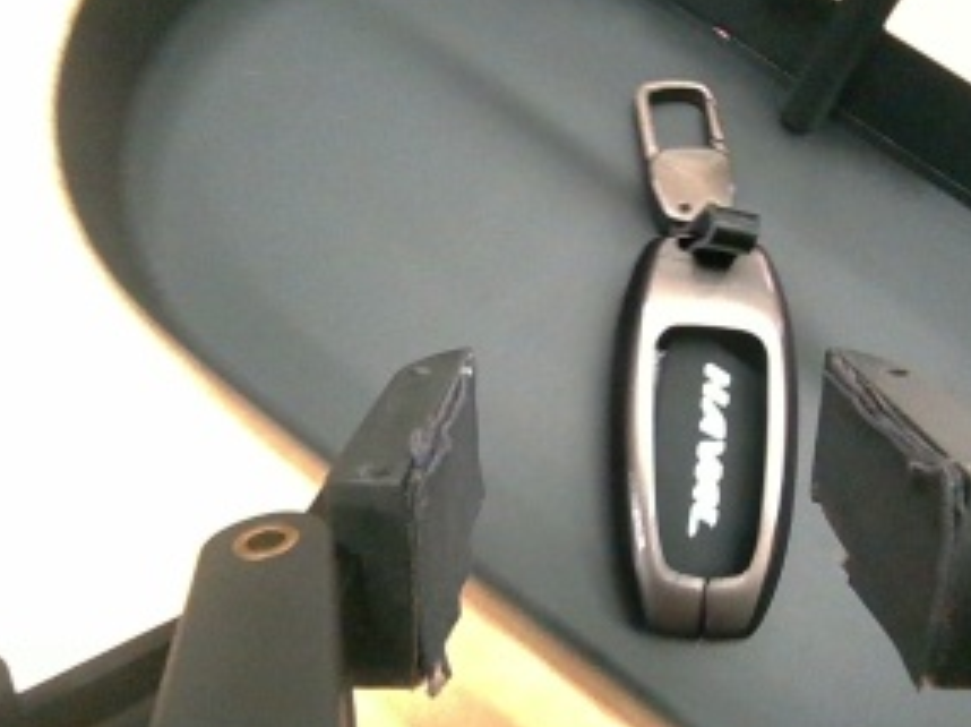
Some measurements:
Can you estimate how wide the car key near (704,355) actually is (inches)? 1.5 in
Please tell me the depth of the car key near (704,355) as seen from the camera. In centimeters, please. 16.6 cm
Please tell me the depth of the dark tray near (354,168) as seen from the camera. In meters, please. 0.186 m
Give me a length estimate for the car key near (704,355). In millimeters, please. 136 mm
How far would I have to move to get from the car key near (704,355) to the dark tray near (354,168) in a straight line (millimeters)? 99 mm
